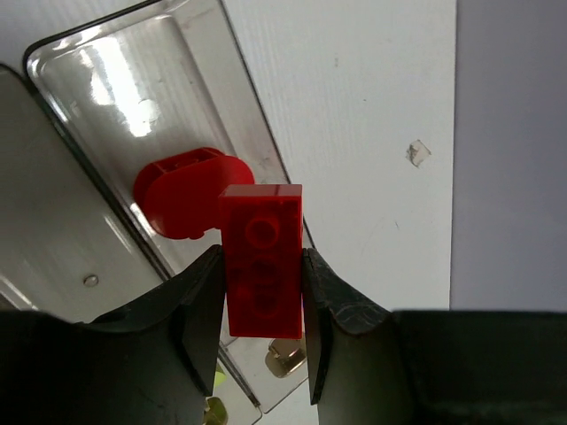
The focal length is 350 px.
The red brick at 261,238 appears at a camera distance of 0.13 metres.
The range from the camera to the spot at 201,395 is 0.10 metres.
Relative to the camera, the spot at 408,157 sits at a depth of 0.31 metres.
The distance between the lens and the spot at 448,166 is 0.35 metres.
From where the picture was taken, the spot at 330,119 is about 0.26 metres away.
The depth of the spot at 63,315 is 0.20 metres.
The spot at 89,47 lies at roughly 0.17 metres from the camera.
Relative to the camera, the spot at 499,117 sits at a depth of 0.30 metres.
